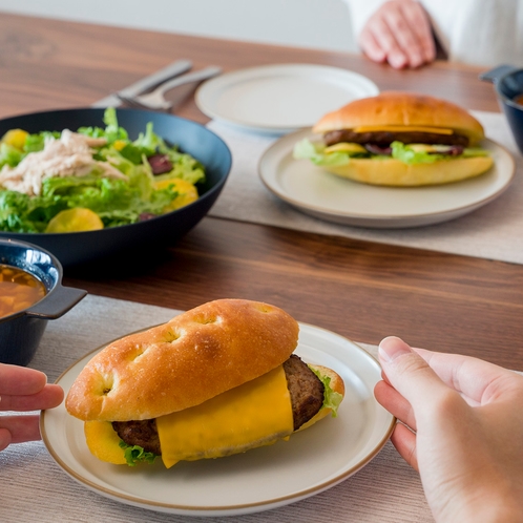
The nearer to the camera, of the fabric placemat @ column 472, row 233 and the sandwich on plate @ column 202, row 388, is the sandwich on plate.
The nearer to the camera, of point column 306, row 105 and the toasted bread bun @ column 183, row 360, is the toasted bread bun @ column 183, row 360.
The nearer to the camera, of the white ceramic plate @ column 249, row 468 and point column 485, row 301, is the white ceramic plate @ column 249, row 468.
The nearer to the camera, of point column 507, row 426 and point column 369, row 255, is point column 507, row 426.
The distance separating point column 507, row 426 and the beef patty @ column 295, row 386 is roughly 14cm.
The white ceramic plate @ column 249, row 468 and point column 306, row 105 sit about 70cm from each other.
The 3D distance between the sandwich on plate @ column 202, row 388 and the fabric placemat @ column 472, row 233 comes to 41cm.
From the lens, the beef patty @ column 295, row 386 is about 76cm away.
